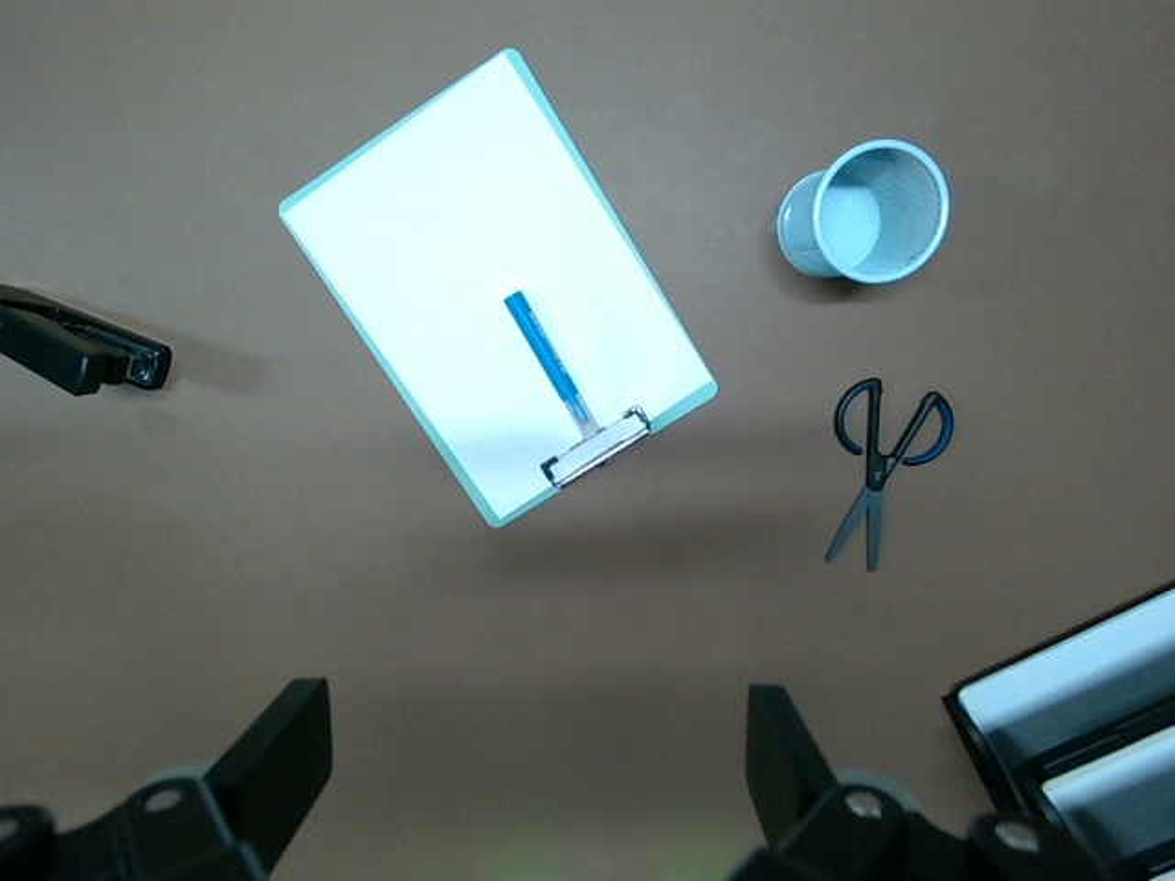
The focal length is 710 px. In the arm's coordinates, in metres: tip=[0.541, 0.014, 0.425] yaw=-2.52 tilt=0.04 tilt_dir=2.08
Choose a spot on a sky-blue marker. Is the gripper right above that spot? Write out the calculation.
Sky-blue marker: pixel (540, 344)
Spot straight below the gripper: (575, 435)
Gap right in the picture ≈ -0.026 m
Gap up in the picture ≈ 0.075 m
Picture right, in the arm's axes = (cos(yaw), sin(yaw)) = (cos(-2.52), sin(-2.52)) = (-0.813, -0.582)
Picture up, in the arm's axes = (-sin(yaw), cos(yaw)) = (0.582, -0.813)
Move = gap right × picture right + gap up × picture up = -0.026 × (-0.813, -0.582) + 0.075 × (0.582, -0.813) = (0.065, -0.046) m
Goal = tip + move = (0.541, 0.014) + (0.065, -0.046) = (0.606, -0.032) m
Distance to move = √(0.065² + (-0.046)²) = 0.080 m
Lined up (within 0.02 m)? 0.080 ≥ 0.02, so no
